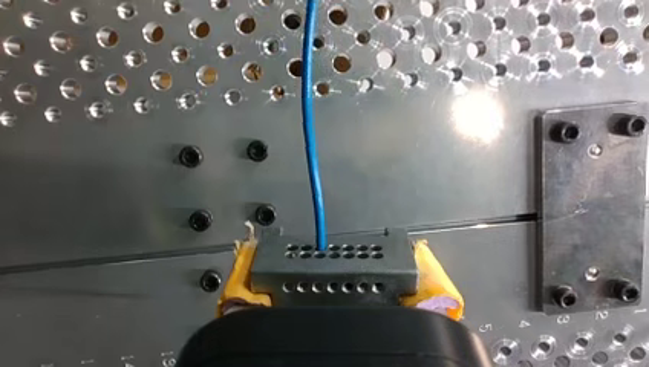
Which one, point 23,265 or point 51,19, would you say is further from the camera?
point 23,265

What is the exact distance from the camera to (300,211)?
0.218 m

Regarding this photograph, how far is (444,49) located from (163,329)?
0.618 feet

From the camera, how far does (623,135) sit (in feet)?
0.691

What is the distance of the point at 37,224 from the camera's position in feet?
0.707

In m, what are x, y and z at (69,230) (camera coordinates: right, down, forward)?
(-0.120, 0.016, 0.217)

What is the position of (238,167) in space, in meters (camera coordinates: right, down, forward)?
(-0.041, -0.013, 0.213)

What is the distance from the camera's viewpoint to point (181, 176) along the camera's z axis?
8.40 inches

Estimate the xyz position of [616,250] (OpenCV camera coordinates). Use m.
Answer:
(0.139, 0.026, 0.223)

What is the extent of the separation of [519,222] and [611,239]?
0.144 feet

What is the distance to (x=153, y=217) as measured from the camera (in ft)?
0.711

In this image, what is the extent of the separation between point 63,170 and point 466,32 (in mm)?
191

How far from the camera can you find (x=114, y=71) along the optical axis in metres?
0.203

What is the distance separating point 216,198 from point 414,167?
0.307 ft

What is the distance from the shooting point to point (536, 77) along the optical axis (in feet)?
0.687

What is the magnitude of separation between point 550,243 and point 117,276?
208 millimetres

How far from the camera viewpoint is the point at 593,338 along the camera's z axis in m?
0.237

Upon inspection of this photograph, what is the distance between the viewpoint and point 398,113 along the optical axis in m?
0.211

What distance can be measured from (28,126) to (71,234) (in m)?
0.052
